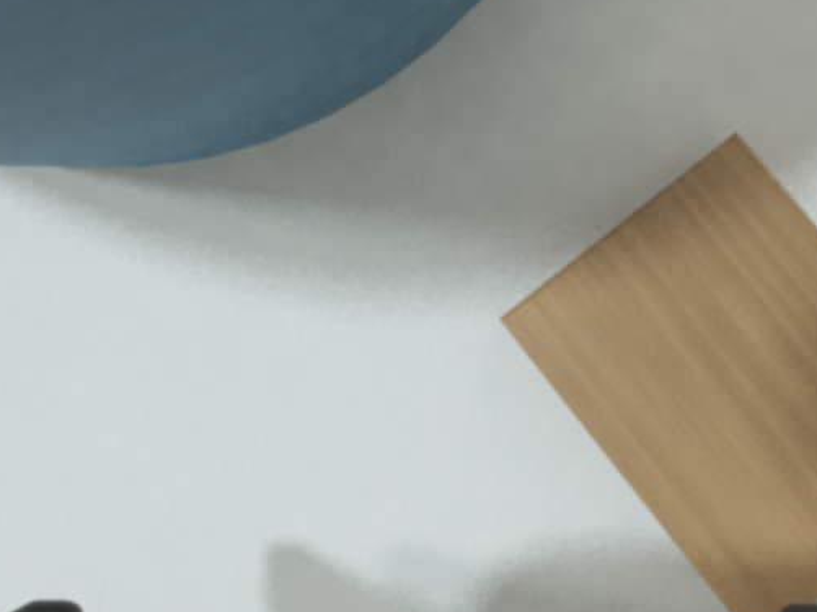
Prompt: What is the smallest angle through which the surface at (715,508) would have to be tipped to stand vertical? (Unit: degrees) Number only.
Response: 90

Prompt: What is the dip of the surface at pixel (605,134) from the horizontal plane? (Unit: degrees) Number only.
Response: 0

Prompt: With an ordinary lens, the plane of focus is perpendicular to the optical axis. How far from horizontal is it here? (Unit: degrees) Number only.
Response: 7

